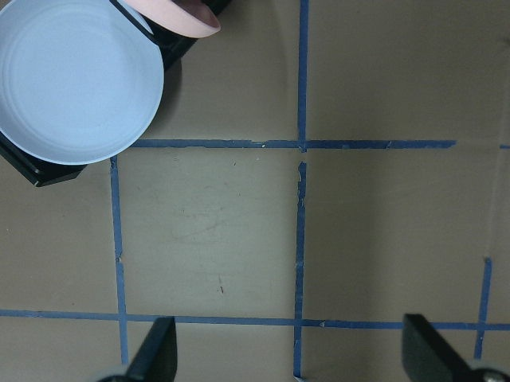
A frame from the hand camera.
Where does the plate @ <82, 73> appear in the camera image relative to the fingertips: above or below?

Above.

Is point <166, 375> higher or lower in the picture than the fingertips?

Lower.

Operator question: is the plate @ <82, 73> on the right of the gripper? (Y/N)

N.

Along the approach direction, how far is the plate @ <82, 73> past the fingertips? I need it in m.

0.303

